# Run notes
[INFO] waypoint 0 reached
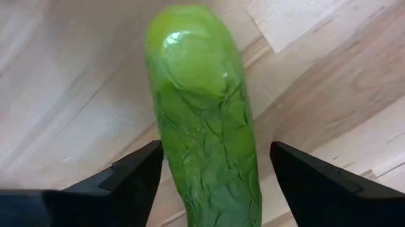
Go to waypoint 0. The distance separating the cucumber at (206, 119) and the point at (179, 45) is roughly 31 mm.
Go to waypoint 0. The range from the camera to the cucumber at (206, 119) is 84 mm.
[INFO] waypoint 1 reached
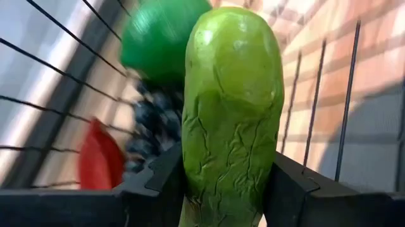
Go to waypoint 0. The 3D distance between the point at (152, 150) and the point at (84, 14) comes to 62 mm.
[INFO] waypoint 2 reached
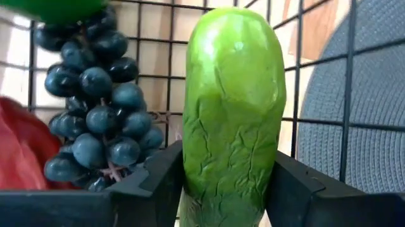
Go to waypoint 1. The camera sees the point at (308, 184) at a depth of 62 mm.
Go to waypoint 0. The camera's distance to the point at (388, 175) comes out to 121 mm.
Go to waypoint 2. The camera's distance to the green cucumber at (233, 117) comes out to 69 mm.
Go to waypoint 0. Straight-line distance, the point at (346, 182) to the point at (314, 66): 51 mm.
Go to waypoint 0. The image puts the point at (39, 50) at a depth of 87 mm.
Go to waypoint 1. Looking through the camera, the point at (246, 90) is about 65 mm away.
